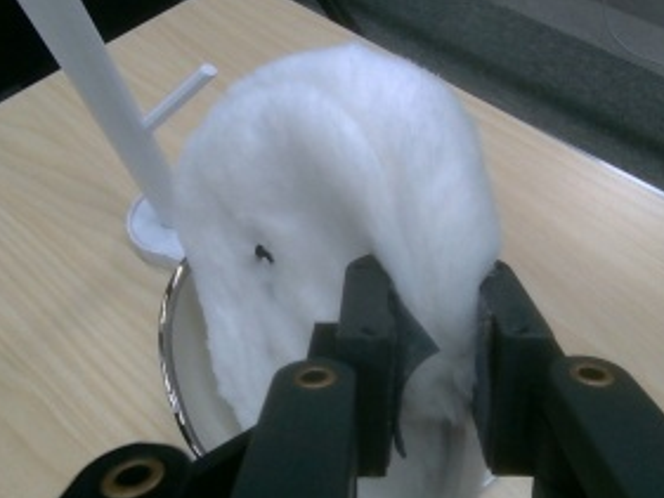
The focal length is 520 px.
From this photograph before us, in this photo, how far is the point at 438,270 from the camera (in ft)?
0.30

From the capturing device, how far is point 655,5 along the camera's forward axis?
1472 millimetres

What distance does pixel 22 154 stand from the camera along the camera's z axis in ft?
1.23

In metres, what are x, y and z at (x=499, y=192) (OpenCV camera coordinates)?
(0.109, -0.037, 0.325)

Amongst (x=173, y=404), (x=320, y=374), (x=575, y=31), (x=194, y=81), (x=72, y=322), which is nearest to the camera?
(x=320, y=374)

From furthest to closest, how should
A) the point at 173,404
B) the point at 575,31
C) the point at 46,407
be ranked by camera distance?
the point at 575,31
the point at 46,407
the point at 173,404

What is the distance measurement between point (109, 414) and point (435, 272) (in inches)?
9.23

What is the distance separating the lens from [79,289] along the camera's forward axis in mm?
311

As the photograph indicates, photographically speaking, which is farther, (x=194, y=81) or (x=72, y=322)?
(x=72, y=322)

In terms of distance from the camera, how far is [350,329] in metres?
0.08

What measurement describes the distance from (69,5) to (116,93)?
4.1cm

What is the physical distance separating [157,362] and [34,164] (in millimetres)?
185

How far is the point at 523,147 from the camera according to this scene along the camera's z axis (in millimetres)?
345

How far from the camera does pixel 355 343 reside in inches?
2.91

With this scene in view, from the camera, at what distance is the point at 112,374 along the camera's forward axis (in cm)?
28.0

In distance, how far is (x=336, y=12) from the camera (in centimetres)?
135.3

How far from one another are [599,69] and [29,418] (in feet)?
4.93

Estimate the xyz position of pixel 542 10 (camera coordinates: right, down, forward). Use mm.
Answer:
(632, -717, 1498)

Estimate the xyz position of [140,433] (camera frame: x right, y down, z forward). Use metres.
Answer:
(-0.094, 0.092, 0.261)

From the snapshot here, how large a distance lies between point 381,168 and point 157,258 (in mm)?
245

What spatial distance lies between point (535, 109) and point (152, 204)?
1.22 meters

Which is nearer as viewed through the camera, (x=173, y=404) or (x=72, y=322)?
(x=173, y=404)

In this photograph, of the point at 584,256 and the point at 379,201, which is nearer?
the point at 379,201
